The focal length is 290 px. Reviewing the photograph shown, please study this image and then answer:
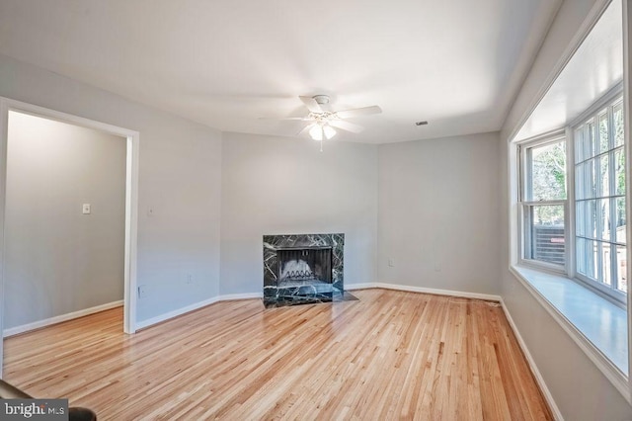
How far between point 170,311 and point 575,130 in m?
4.52

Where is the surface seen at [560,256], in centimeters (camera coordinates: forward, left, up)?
(270, -229, -43)

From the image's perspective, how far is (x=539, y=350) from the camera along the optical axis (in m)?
2.14

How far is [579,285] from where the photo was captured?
7.50ft

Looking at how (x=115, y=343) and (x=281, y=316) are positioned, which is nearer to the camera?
(x=115, y=343)

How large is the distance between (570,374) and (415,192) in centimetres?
329

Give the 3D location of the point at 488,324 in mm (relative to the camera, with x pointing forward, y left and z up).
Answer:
(3268, -1950, -1290)

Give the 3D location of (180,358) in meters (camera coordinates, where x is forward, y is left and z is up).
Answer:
(2.53, 1.19, -1.29)

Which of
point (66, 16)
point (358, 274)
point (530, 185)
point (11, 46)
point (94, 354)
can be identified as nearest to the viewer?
point (66, 16)

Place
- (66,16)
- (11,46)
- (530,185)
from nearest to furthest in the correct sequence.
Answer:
(66,16), (11,46), (530,185)

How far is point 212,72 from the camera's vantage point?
244 cm

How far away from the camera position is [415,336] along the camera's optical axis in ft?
9.78

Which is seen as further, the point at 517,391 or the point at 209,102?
the point at 209,102

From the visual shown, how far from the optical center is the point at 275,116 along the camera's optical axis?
138 inches

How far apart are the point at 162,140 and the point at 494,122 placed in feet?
13.5

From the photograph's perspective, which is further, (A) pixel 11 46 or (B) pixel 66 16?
(A) pixel 11 46

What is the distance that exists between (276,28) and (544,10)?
159 centimetres

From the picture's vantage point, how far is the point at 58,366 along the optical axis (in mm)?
2385

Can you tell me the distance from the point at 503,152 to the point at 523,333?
222cm

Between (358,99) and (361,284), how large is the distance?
304 centimetres

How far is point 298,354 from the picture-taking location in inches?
103

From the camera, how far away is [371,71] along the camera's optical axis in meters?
2.39

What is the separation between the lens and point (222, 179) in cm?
424
